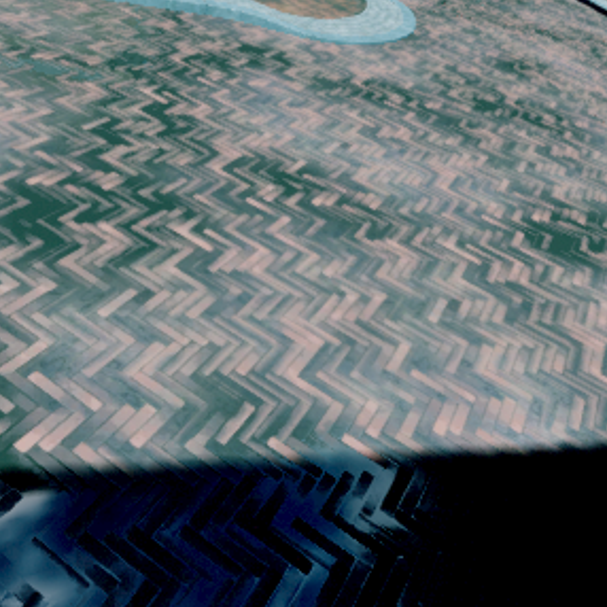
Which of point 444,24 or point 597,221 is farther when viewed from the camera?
point 444,24

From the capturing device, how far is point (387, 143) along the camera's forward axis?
7710mm

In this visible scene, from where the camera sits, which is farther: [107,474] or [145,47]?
[145,47]

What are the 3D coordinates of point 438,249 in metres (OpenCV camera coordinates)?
(1.18, -0.52, 6.27)

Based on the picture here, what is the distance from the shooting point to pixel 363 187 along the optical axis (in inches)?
266

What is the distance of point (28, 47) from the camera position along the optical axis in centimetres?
699

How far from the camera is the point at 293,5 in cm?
1081

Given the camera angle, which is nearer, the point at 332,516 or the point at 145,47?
the point at 332,516

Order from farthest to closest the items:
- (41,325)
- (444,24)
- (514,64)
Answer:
(444,24) > (514,64) > (41,325)

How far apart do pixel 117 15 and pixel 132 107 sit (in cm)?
266

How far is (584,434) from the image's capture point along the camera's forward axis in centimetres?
501

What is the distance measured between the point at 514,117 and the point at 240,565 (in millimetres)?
7834

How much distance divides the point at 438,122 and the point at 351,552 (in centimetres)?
623

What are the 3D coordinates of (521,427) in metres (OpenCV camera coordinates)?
(1.40, 0.78, 4.86)

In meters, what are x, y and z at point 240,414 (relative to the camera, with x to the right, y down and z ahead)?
(-0.39, 0.64, 4.16)

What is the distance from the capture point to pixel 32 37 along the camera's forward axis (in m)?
7.22

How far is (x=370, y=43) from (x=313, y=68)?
194 cm

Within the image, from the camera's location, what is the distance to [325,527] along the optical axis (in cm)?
381

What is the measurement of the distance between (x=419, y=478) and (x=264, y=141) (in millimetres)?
3916

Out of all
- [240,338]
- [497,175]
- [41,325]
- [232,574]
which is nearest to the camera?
[232,574]

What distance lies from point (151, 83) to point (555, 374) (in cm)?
491

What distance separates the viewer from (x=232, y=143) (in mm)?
6667

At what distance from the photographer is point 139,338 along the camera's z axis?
435 cm
